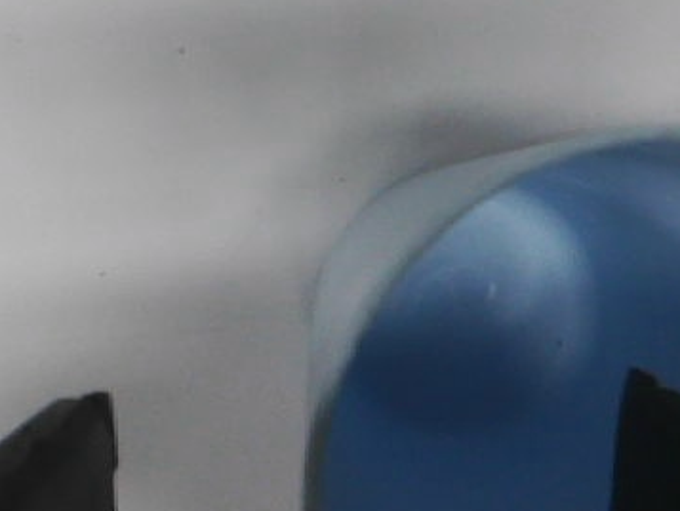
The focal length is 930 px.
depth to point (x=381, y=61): 17.1 centimeters
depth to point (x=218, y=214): 17.1 centimeters
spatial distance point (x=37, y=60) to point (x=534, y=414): 11.2 centimeters
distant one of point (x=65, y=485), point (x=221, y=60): Point (x=221, y=60)
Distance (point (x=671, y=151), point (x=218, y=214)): 8.2 centimeters
